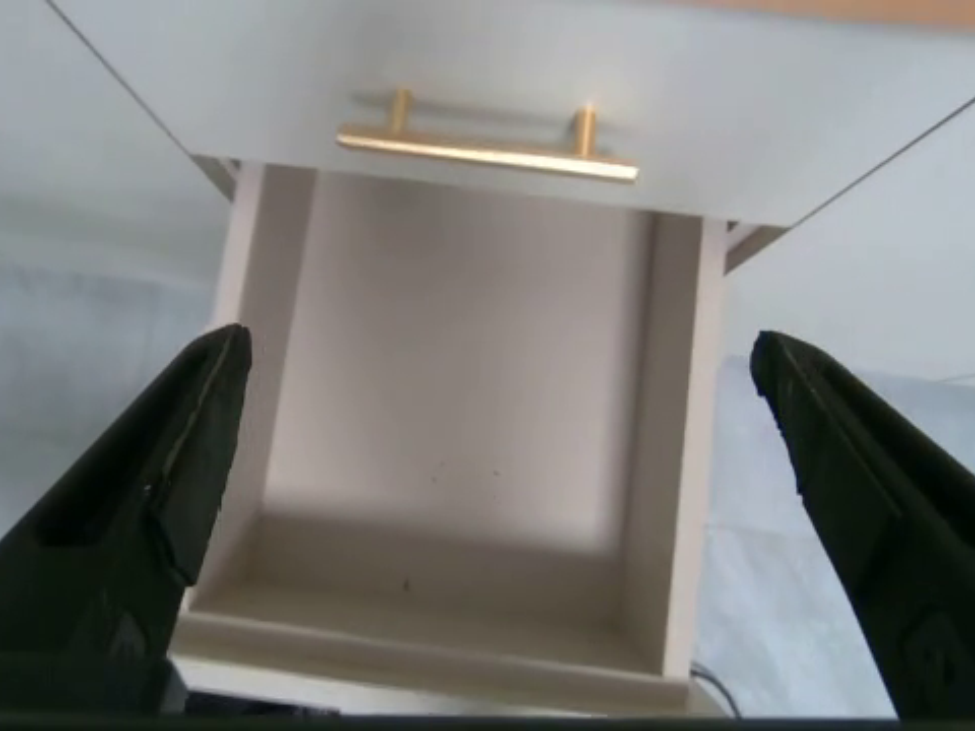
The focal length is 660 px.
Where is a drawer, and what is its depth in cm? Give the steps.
Location: (756, 104)
Endpoints: (96, 47), (916, 134)
Span in pixels = sqrt((916 - 96)^2 + (134 - 47)^2) = 825 px
Real span ≈ 37.5 cm
Distance from the camera = focal length * real span / span in pixels = 660 * 37.5 / 825 = 30.0 cm
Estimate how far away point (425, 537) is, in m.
0.57
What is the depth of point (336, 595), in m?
0.56
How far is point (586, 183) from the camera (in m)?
0.39
